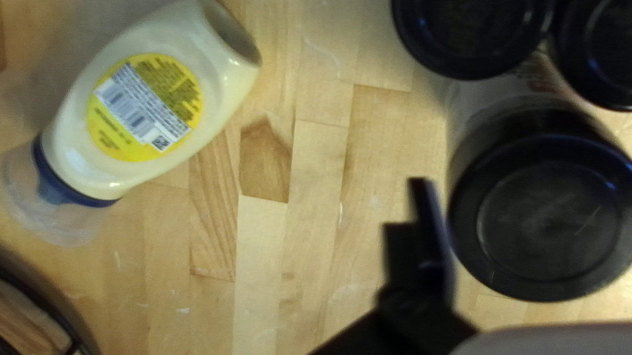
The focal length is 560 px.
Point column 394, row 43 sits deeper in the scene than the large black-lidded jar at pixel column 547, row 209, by 0.115m.
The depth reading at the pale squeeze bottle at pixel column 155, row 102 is 0.255m.
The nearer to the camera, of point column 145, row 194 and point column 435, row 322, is point column 435, row 322.
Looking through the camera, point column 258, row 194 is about 0.313m away.
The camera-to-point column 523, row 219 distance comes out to 0.150m.
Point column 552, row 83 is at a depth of 0.174m.
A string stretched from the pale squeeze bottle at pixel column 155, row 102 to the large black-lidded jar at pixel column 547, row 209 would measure 0.177m.
